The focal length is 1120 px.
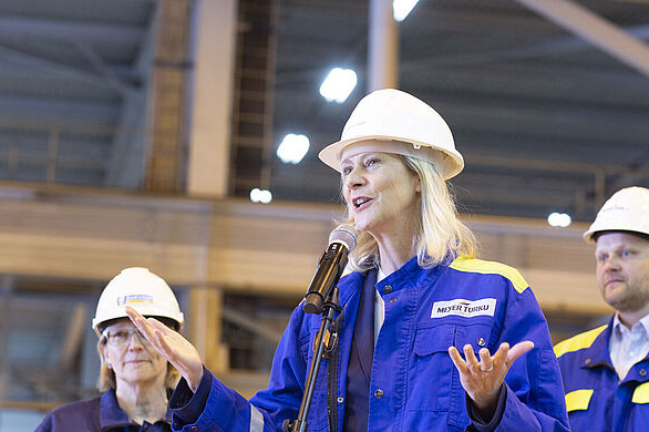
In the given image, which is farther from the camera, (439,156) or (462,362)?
(439,156)

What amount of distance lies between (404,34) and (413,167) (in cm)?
1403

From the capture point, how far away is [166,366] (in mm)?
4368

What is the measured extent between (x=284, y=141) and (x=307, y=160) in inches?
122

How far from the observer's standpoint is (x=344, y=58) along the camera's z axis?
17.2 metres

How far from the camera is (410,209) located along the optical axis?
294 centimetres

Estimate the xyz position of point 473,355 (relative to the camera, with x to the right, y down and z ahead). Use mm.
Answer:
(316, 294, 2363)

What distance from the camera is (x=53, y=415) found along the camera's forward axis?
4.25 m

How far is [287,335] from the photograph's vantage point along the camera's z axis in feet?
10.0

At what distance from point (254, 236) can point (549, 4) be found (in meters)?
4.14

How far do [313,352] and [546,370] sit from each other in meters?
0.58

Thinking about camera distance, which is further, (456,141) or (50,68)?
(456,141)

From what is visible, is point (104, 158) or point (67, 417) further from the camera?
point (104, 158)

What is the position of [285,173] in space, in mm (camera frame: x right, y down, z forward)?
(-700, -760, 20078)

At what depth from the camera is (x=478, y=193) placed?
1921cm

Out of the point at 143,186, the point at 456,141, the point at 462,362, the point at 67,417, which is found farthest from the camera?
the point at 456,141

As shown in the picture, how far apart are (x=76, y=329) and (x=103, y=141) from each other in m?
7.51

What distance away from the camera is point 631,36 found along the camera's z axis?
532 inches

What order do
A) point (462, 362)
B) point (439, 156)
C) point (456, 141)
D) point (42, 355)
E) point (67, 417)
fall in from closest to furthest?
point (462, 362) → point (439, 156) → point (67, 417) → point (42, 355) → point (456, 141)

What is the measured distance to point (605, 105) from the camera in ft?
63.3

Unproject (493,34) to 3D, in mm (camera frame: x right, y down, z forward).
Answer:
(2505, -2685, 16627)

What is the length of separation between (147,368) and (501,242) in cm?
812

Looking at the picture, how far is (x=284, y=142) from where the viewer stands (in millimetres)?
17205
